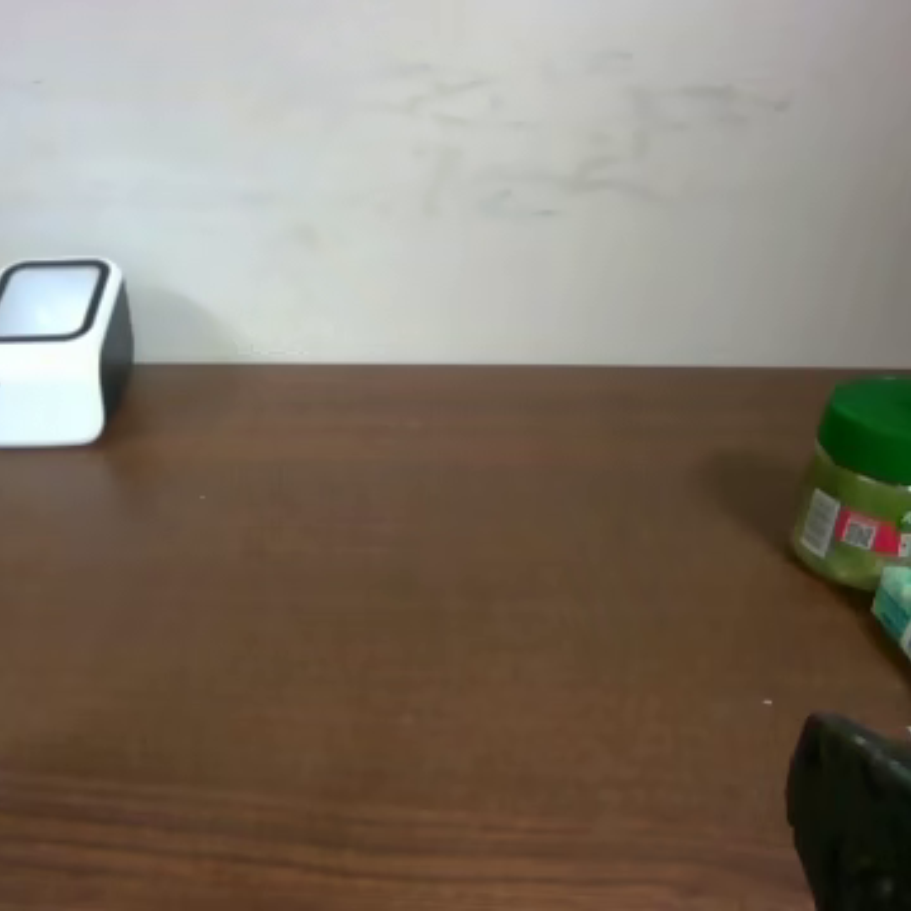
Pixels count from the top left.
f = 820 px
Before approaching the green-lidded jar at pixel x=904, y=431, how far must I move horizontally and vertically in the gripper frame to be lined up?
right by 22.1 cm / down by 6.5 cm
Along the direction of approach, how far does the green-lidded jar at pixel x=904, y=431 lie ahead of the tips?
about 25.0 cm
